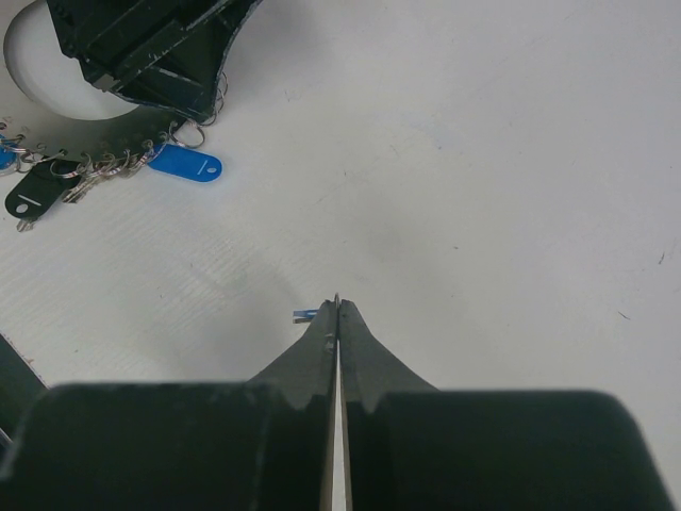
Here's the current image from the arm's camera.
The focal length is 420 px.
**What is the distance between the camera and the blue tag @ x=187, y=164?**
The blue tag @ x=187, y=164 lies at roughly 26.2 cm from the camera.

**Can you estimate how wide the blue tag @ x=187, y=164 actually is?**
The blue tag @ x=187, y=164 is approximately 1.8 cm in width.

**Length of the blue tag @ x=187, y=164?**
Measured end to end, the blue tag @ x=187, y=164 is approximately 3.9 cm.

